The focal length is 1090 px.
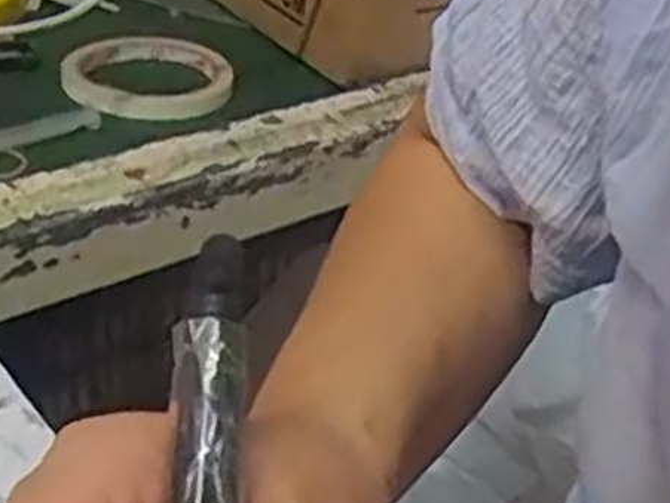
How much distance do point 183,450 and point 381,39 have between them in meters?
0.478

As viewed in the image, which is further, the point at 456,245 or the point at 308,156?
the point at 308,156

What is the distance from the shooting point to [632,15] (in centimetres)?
26.9

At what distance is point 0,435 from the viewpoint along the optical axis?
0.395 meters

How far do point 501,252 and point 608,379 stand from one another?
0.320ft

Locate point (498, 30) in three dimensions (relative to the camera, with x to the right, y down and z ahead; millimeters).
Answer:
(53, -71, 359)

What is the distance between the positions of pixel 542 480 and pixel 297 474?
50.5 cm

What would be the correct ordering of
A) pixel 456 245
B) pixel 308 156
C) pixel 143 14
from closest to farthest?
pixel 456 245
pixel 308 156
pixel 143 14

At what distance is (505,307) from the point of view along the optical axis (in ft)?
1.268

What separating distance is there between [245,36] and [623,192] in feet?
1.589

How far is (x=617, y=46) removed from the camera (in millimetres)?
272

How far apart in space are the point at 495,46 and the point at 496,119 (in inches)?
0.93

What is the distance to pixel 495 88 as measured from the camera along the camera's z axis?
0.359 m

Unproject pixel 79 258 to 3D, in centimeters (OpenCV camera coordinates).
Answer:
(-12.3, 0.4, 51.7)

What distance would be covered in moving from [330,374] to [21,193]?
0.266 m

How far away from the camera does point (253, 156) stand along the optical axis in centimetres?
56.9

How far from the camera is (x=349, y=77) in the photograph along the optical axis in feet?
2.196

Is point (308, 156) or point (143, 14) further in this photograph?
point (143, 14)

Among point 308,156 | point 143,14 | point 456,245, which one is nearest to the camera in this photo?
point 456,245

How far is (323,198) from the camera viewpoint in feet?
1.986

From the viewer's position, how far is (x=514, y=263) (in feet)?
1.292

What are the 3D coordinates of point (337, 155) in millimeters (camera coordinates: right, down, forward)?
(1, -52, 598)
